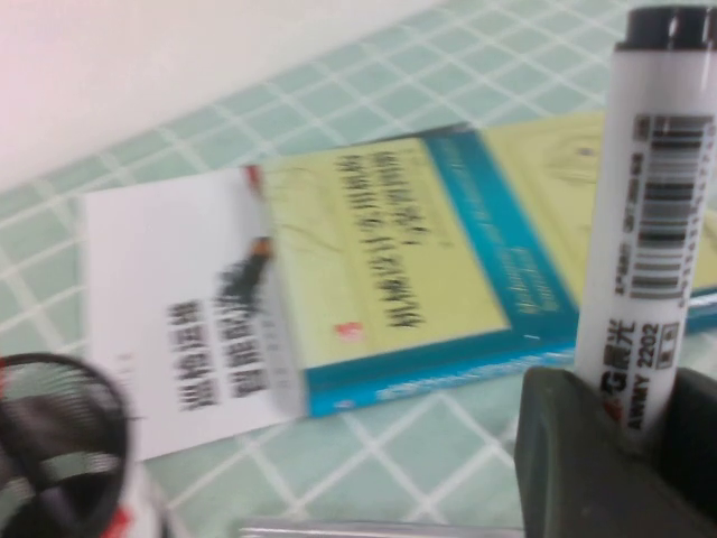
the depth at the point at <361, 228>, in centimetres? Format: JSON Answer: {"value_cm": 40.2}
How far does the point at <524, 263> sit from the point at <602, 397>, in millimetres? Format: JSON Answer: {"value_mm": 284}
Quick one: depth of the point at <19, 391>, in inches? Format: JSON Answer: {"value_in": 10.1}
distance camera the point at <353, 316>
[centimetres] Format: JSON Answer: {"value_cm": 35.8}
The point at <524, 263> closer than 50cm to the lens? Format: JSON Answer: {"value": true}
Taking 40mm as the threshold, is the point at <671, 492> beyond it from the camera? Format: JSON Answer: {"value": true}
